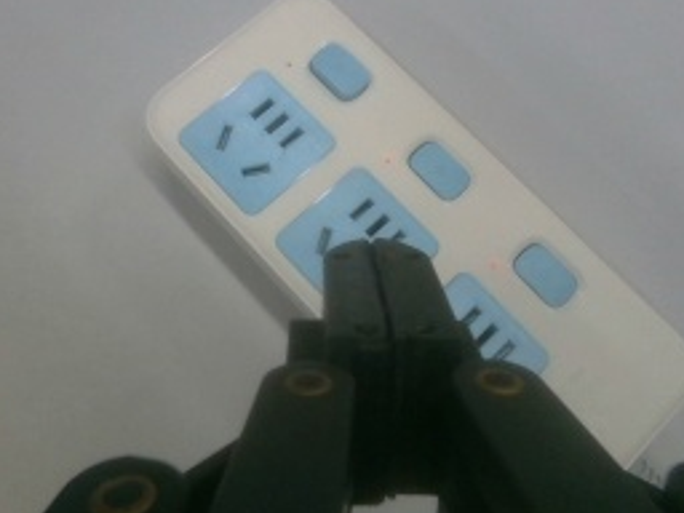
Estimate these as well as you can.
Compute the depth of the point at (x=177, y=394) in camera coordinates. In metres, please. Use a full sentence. From where the picture was taken, the point at (x=177, y=394) is about 0.178 metres away.
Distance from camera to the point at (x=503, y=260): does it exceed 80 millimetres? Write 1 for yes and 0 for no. 1
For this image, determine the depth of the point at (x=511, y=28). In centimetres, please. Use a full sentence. From the lens, the point at (x=511, y=28) is about 21.6 centimetres away.
